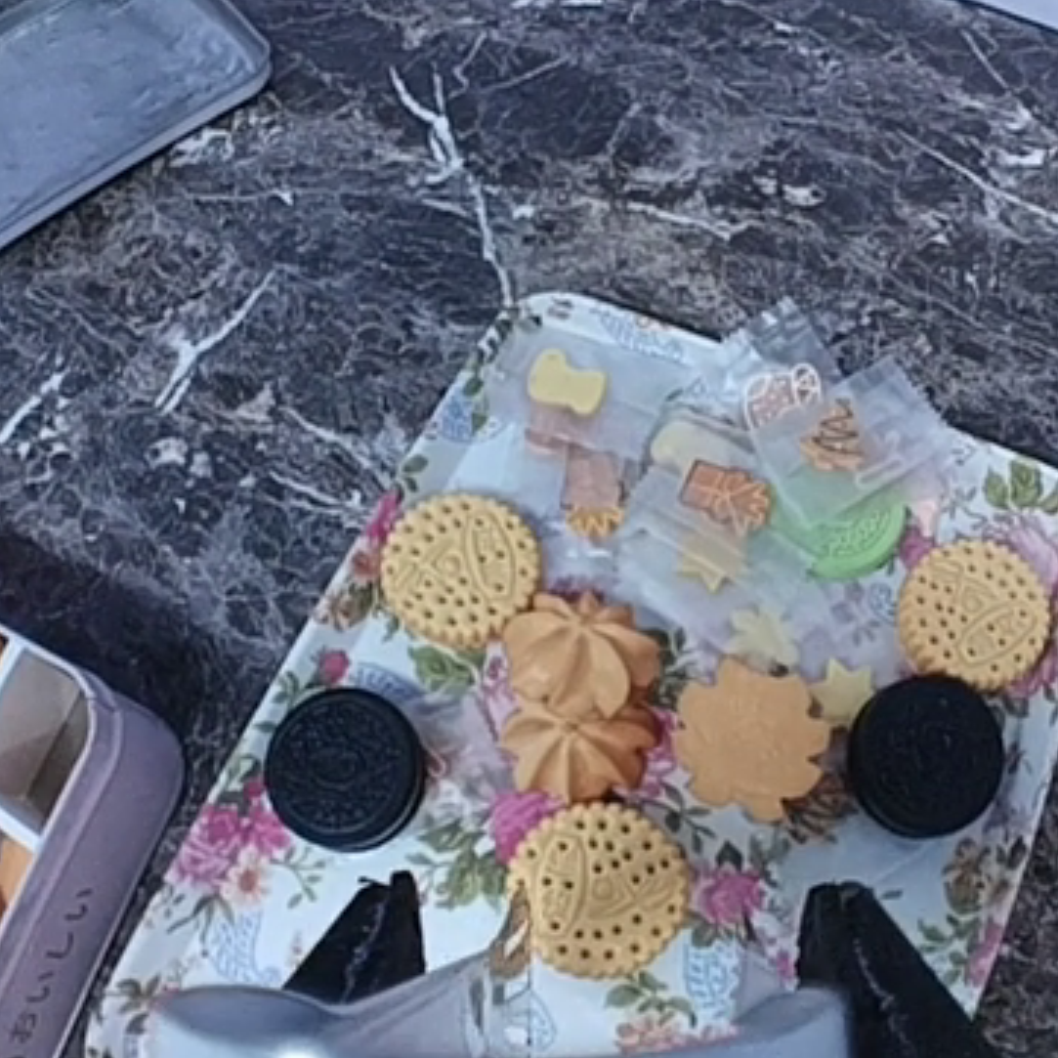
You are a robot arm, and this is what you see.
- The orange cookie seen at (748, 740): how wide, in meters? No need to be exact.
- 0.04 m.
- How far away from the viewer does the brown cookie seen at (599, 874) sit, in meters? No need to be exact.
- 0.24 m.
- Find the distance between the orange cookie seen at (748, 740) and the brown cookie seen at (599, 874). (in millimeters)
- 54 mm.
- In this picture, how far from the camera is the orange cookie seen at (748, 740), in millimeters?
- 259 mm.
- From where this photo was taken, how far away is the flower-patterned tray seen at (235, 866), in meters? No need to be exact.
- 0.25 m.
